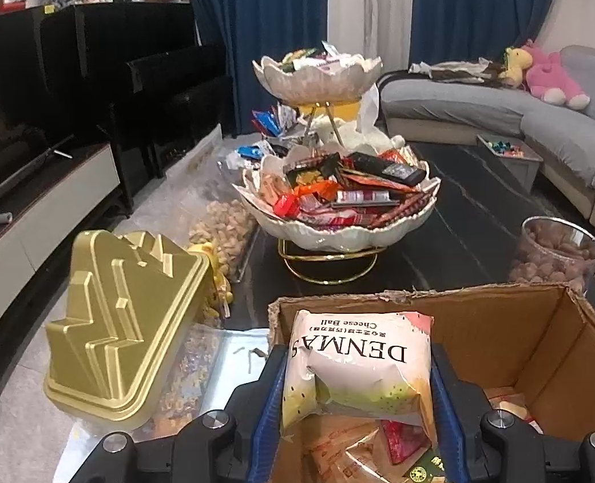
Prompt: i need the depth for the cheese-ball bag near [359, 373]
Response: Maybe 9.1 centimeters.

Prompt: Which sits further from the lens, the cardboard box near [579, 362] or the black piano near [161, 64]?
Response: I think the black piano.

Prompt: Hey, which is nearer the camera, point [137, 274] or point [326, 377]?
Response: Should be point [326, 377].

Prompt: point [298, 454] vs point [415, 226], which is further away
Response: The farther one is point [415, 226].

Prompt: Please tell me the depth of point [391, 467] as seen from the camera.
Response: Approximately 24.9 centimeters.

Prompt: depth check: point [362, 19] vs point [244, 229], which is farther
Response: My answer is point [362, 19].

